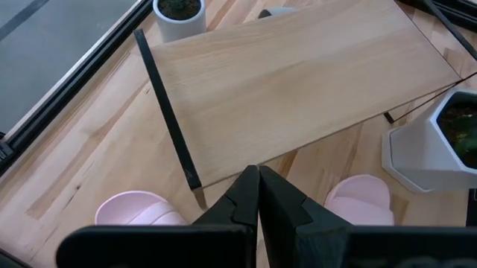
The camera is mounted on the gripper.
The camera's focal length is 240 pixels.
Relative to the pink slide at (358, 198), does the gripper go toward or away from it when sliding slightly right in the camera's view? toward
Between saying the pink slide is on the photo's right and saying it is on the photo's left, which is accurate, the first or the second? the first
